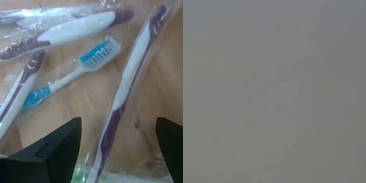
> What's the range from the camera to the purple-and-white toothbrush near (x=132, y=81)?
About 11.3 centimeters from the camera.
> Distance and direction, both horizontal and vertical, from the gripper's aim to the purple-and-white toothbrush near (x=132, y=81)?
Jog 0.7 centimeters right and 2.5 centimeters up.
